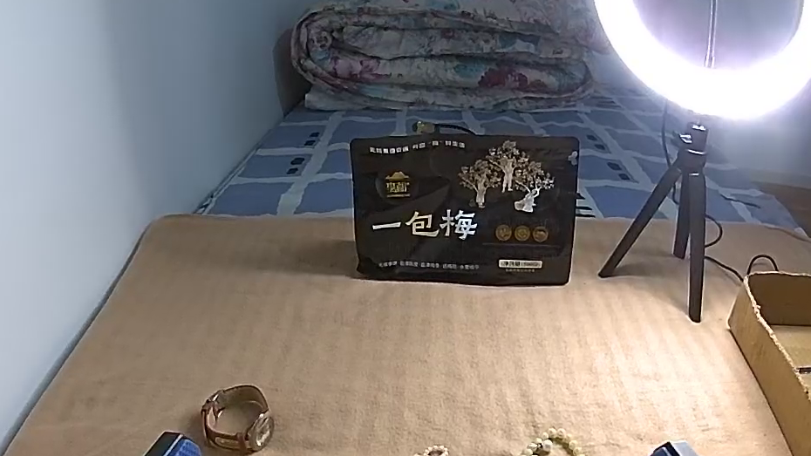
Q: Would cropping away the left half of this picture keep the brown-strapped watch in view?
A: No.
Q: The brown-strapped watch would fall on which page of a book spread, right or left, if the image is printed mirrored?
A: Right.
